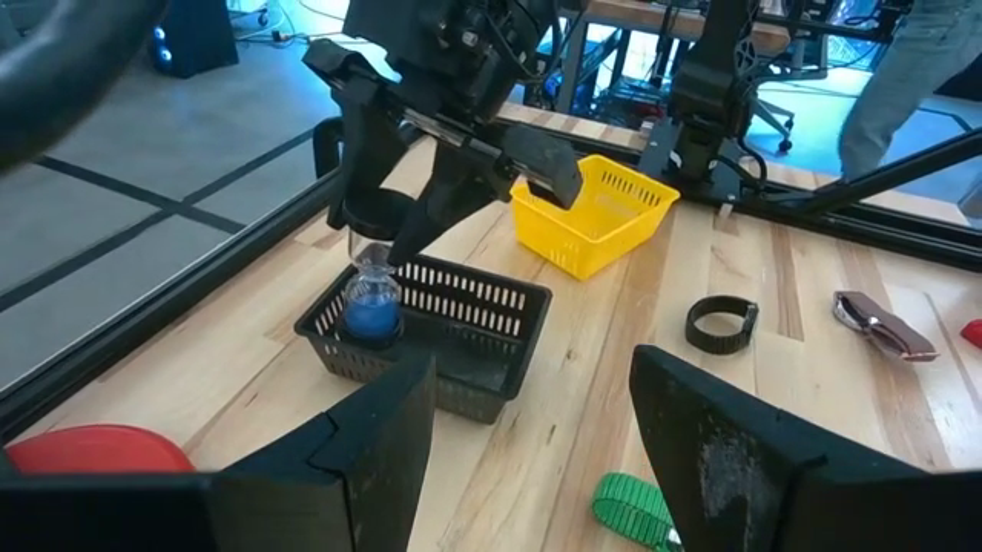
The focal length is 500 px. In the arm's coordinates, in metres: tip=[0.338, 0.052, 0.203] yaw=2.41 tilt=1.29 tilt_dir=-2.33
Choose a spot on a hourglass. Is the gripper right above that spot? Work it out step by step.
Hourglass: pixel (370, 299)
Going straight down, the gripper lands: below the image
Offset right in the image ≈ -0.081 m
Offset up in the image ≈ 0.180 m
Image right, in the arm's axes = (cos(yaw), sin(yaw)) = (cos(2.41), sin(2.41)) = (-0.744, 0.668)
Image up, in the arm's axes = (-sin(yaw), cos(yaw)) = (-0.668, -0.744)
Move = offset right × image right + offset up × image up = -0.081 × (-0.744, 0.668) + 0.180 × (-0.668, -0.744) = (-0.060, -0.188) m
Target = tip + move = (0.338, 0.052) + (-0.060, -0.188) = (0.278, -0.136) m
Distance to move = √((-0.060)² + (-0.188)²) = 0.197 m
Lined up (within 0.02 m)? 0.197 ≥ 0.02, so no
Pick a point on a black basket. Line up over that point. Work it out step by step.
Black basket: pixel (459, 313)
Going straight down, the gripper lands: below the image
Offset right in the image ≈ -0.024 m
Offset up in the image ≈ 0.236 m
Image right, in the arm's axes = (cos(yaw), sin(yaw)) = (cos(2.41), sin(2.41)) = (-0.744, 0.668)
Image up, in the arm's axes = (-sin(yaw), cos(yaw)) = (-0.668, -0.744)
Move = offset right × image right + offset up × image up = -0.024 × (-0.744, 0.668) + 0.236 × (-0.668, -0.744) = (-0.140, -0.192) m
Target = tip + move = (0.338, 0.052) + (-0.140, -0.192) = (0.198, -0.140) m
Distance to move = √((-0.140)² + (-0.192)²) = 0.238 m
Lined up before moving (within 0.02 m)? 0.238 ≥ 0.02, so no
